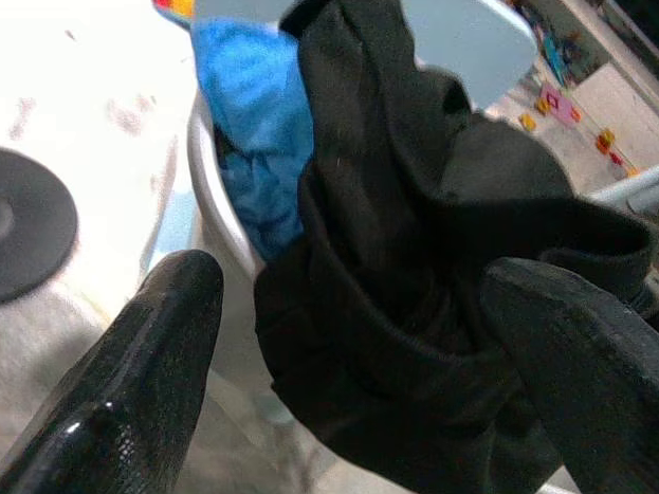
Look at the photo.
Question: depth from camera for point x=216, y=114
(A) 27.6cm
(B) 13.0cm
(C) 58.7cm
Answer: A

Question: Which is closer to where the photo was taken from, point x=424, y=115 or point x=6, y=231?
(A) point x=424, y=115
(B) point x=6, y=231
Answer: A

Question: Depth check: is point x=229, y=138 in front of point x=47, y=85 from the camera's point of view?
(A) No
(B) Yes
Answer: B

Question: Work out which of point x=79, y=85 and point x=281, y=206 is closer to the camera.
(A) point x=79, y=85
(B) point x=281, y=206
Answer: B

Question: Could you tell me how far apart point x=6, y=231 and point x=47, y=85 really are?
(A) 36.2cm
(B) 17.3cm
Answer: A

